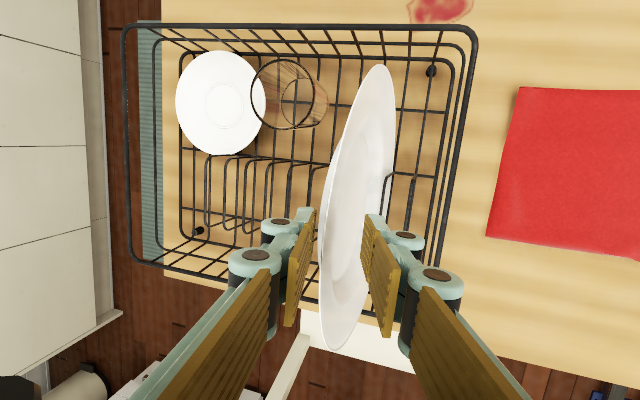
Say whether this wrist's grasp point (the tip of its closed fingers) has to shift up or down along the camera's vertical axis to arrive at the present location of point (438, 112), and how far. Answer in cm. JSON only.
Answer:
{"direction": "up", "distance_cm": 14.2}

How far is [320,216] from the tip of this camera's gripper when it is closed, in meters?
0.052

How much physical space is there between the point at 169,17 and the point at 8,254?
1201mm

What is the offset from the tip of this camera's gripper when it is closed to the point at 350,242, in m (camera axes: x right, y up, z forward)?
(0.022, -0.019, 0.150)

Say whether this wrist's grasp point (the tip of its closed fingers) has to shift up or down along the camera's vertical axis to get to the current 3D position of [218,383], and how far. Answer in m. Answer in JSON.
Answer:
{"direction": "down", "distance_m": 0.017}

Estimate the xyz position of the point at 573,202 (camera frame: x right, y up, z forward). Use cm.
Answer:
(32.5, -0.3, 40.3)

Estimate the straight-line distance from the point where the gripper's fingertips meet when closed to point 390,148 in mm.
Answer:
235

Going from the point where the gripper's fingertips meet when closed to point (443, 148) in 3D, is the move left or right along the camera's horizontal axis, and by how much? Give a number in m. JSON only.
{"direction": "right", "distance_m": 0.159}

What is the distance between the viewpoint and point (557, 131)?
394 millimetres

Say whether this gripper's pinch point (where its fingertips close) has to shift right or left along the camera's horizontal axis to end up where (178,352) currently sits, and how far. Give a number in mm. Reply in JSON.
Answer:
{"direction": "left", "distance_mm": 49}

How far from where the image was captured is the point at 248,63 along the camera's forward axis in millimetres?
441

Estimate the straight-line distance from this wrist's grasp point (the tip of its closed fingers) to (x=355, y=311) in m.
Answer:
0.180

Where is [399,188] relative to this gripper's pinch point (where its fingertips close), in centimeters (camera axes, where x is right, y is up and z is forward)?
(10.4, 4.5, 26.2)

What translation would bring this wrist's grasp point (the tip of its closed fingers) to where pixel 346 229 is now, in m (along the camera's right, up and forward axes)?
(0.015, -0.002, 0.123)

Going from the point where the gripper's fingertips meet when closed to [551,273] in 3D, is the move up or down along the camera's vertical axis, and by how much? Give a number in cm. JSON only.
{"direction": "down", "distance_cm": 7.2}

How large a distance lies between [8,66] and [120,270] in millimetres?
1004

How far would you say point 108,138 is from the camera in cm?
151.3

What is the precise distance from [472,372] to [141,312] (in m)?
1.936

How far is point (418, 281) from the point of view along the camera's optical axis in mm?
118

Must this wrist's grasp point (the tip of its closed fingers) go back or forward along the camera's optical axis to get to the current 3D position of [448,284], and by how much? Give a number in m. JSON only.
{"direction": "back", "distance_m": 0.081}
